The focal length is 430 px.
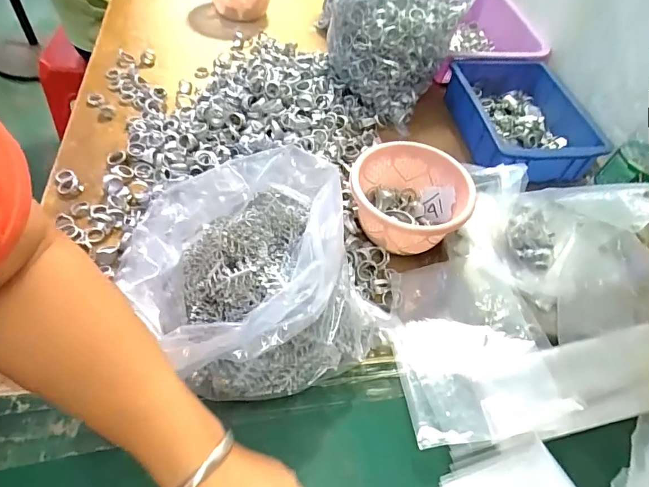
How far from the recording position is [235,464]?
0.281 m

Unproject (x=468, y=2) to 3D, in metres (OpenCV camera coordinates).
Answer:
(0.227, -0.379, 0.671)

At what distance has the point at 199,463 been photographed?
10.59 inches

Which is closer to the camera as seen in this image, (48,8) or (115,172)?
(115,172)

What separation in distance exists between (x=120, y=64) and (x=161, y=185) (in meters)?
0.322

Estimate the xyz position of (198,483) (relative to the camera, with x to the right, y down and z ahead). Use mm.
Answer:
(-78, 150, 266)

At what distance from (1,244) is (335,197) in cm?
24.0

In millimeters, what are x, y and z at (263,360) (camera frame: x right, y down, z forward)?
(-54, 103, 377)

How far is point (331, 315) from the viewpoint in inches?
15.39

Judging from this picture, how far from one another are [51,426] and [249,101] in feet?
1.558

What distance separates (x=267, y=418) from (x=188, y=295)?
0.455ft

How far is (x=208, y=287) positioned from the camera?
0.381 metres

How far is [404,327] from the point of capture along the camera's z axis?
47.8cm

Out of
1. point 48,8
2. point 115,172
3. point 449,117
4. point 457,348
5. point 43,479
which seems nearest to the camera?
point 43,479

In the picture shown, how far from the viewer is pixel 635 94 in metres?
0.607

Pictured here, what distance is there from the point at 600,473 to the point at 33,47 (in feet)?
8.468

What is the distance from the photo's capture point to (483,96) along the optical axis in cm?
75.0

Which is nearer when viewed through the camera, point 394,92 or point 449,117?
point 394,92

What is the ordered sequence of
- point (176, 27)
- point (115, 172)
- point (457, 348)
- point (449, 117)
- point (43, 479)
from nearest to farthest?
1. point (43, 479)
2. point (457, 348)
3. point (115, 172)
4. point (449, 117)
5. point (176, 27)

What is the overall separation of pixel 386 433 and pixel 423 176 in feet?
1.080

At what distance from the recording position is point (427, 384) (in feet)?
1.401

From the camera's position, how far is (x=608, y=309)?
48.4cm

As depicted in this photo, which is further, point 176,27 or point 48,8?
point 48,8
